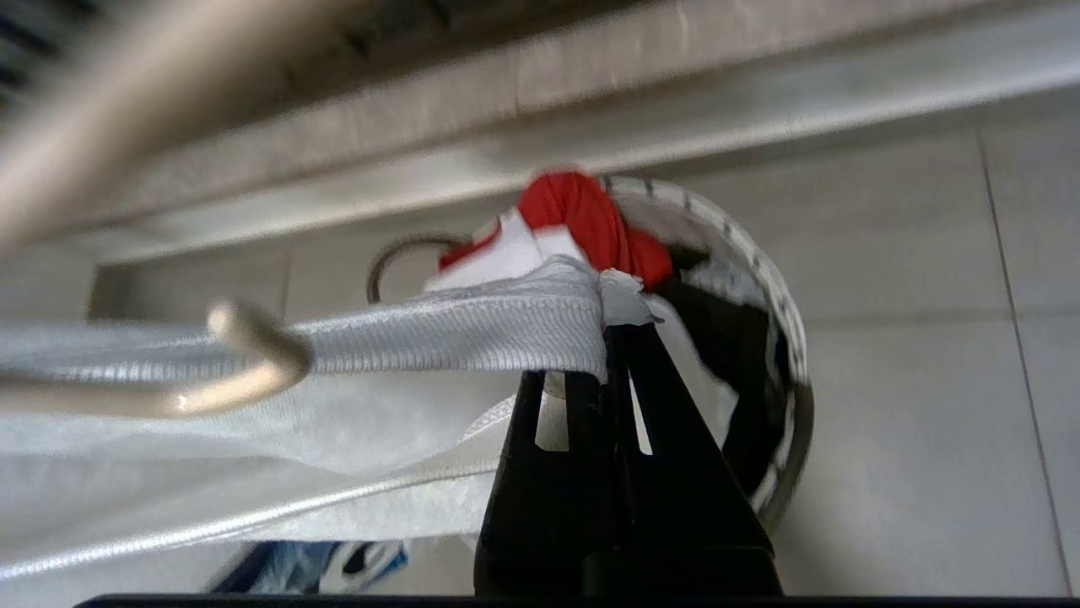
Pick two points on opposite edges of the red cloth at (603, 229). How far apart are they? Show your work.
Physical size ≈ 16.0 cm
Edges: (531, 183), (671, 272)
Size in the image = √((671 − 531)² + (272 − 183)²) = 166 px
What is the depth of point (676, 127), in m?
0.716
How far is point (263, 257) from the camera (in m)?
1.202
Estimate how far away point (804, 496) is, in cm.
68.3
